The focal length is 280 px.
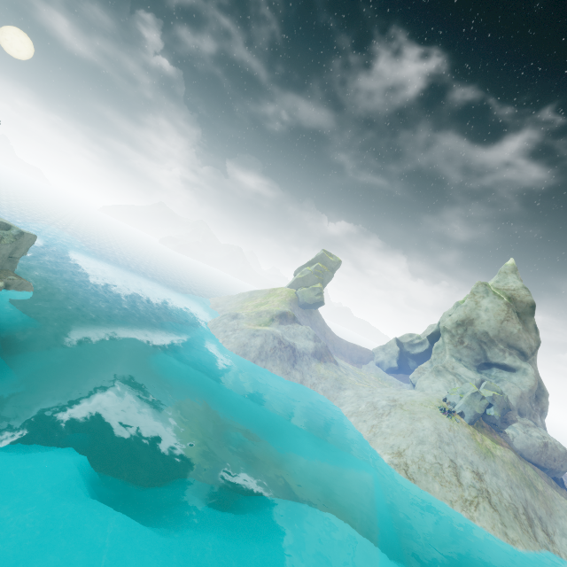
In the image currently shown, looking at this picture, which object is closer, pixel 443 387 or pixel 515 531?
pixel 515 531

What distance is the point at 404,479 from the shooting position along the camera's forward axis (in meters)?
27.5

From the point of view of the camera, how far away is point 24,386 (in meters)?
23.9

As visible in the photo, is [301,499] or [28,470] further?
[301,499]

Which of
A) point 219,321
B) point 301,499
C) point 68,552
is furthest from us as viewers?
point 219,321

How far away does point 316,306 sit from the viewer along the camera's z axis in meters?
71.6

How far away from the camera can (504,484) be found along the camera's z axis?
95.7 ft

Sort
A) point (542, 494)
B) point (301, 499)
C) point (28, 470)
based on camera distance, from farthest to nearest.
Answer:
point (542, 494)
point (301, 499)
point (28, 470)

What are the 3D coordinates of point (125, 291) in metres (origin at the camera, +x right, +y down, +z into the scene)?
(-38.28, 1.82, 68.62)

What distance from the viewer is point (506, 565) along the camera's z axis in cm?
2308

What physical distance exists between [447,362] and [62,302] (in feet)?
222

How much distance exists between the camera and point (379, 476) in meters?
27.6

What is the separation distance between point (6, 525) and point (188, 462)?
1779 cm

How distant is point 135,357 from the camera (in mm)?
38781

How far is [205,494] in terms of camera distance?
20.2 m

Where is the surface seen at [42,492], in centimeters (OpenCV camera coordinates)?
(-1017, 879, 1194)

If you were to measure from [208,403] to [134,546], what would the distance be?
22.7 m

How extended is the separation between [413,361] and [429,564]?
46079mm

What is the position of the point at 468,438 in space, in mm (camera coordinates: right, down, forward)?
(20931, 17518, 32125)

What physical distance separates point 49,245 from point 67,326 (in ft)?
160

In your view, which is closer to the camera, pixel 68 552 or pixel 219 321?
pixel 68 552

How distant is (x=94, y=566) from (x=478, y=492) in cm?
3255

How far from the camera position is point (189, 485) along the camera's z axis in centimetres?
1991
